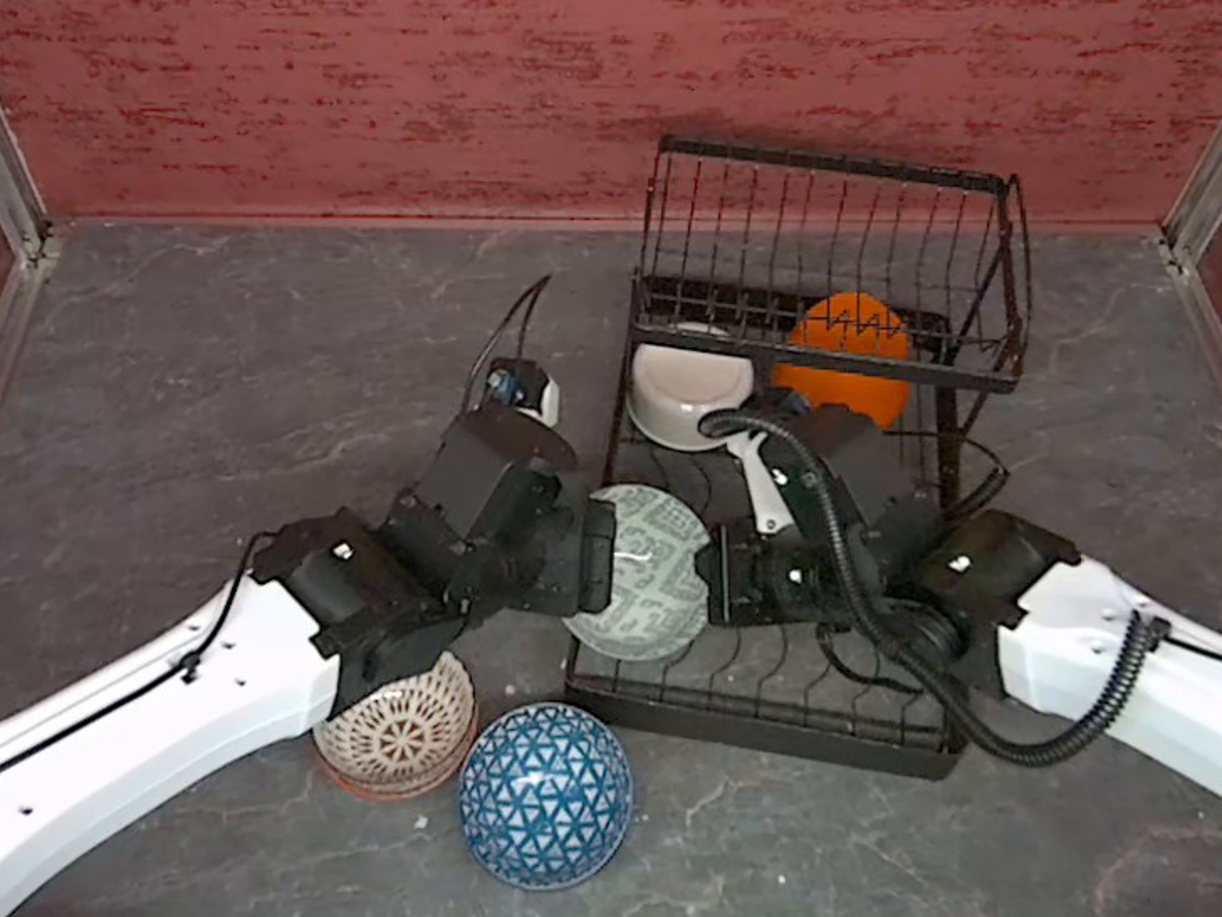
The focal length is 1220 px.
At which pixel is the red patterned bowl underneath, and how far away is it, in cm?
(365, 786), 81.1 cm
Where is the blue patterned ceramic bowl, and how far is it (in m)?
(546, 793), 0.846 m
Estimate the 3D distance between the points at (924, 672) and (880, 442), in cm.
11.9
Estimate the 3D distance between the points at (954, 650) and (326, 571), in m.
0.303
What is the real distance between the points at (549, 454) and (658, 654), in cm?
24.9
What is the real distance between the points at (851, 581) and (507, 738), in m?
0.317
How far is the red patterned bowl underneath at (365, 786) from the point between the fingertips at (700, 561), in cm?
27.1
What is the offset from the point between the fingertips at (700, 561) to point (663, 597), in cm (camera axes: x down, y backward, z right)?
2.8, -1.8, -2.4
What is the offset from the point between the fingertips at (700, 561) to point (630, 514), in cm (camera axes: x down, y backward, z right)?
-3.0, -2.0, -4.8
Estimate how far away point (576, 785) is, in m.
0.845
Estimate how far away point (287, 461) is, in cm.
106.1
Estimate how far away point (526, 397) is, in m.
0.712
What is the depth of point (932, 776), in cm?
87.3
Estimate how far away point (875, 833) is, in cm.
86.1
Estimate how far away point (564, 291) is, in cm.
119.3
